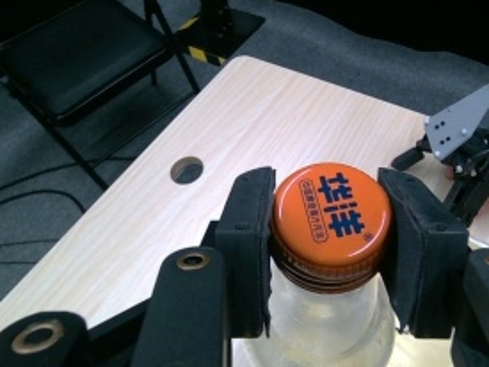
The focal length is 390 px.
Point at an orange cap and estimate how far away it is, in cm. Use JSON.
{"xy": [331, 220], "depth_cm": 8.9}
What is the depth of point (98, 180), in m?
1.17
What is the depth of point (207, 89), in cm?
65.2
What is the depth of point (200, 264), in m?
0.07
